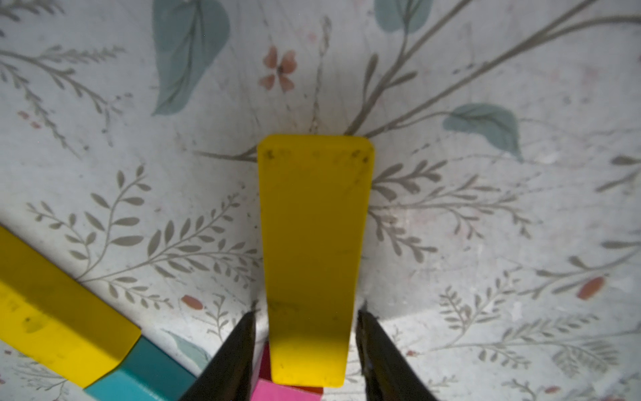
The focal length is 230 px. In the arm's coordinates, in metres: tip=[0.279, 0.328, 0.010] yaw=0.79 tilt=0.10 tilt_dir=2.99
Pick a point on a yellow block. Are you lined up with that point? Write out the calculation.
Yellow block: at (310, 340)
Spot straight below the gripper: (312, 324)
Error right in the image: about 0.000 m
Error up in the image: about 0.008 m (as if seen from straight overhead; perspective puts the point's pixel below the landing spot)
Image right, in the arm's axes = (cos(yaw), sin(yaw)) = (cos(0.79), sin(0.79)) = (0.704, 0.710)
Image up, in the arm's axes = (-sin(yaw), cos(yaw)) = (-0.710, 0.704)
Move = error right * image right + error up * image up = 0.000 * (0.704, 0.710) + 0.008 * (-0.710, 0.704) = (-0.006, 0.006) m
New position = tip + move = (0.279, 0.328) + (-0.006, 0.006) = (0.273, 0.334) m
Distance to move = sqrt((-0.006)^2 + 0.006^2) = 0.008 m
Lined up (within 0.02 m)? 0.008 < 0.02, so yes
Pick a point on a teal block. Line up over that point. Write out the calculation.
Teal block: at (150, 376)
Spot straight below the gripper: (312, 324)
Error right in the image: about -0.072 m
Error up in the image: about -0.024 m
Image right, in the arm's axes = (cos(yaw), sin(yaw)) = (cos(0.79), sin(0.79)) = (0.704, 0.710)
Image up, in the arm's axes = (-sin(yaw), cos(yaw)) = (-0.710, 0.704)
Move = error right * image right + error up * image up = -0.072 * (0.704, 0.710) + (-0.024) * (-0.710, 0.704) = (-0.034, -0.068) m
New position = tip + move = (0.279, 0.328) + (-0.034, -0.068) = (0.245, 0.260) m
Distance to move = sqrt((-0.034)^2 + (-0.068)^2) = 0.076 m
Lined up already (within 0.02 m)? 0.076 >= 0.02, so no
